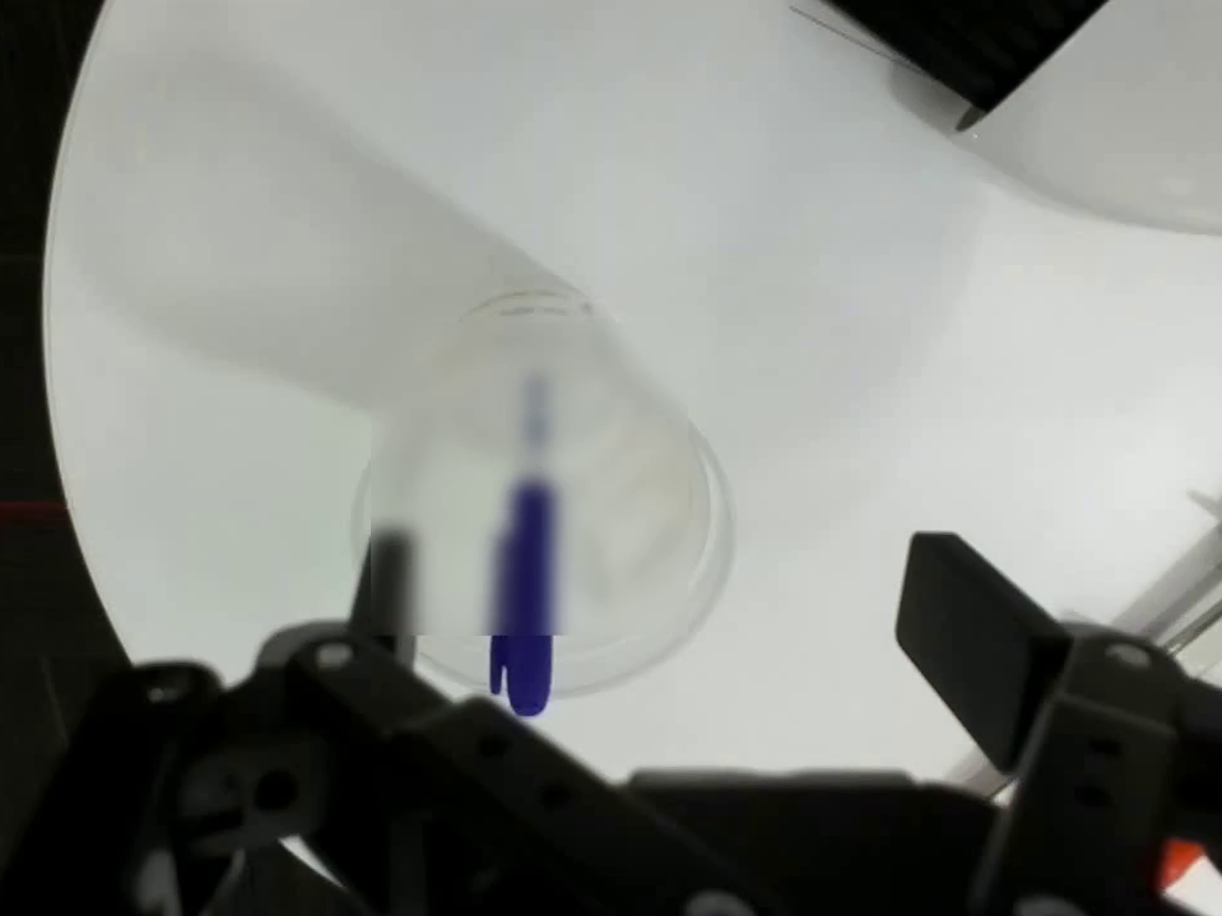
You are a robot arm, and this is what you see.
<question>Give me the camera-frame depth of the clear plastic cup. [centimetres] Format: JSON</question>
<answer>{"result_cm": 32.1}</answer>
